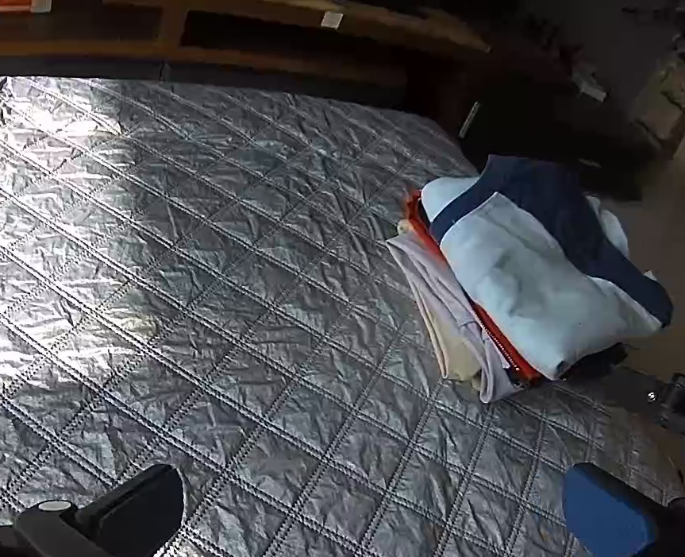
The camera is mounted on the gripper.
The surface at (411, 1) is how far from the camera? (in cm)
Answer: Looks like 130.5 cm.
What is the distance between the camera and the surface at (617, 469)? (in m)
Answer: The camera is 0.481 m from the surface at (617, 469).
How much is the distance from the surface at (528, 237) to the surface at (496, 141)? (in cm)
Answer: Roughly 118.7 cm in a straight line.
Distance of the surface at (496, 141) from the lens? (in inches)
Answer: I'd say 60.6 in.
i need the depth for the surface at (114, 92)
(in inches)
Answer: 24.7 in or so.
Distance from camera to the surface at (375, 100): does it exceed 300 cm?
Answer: no
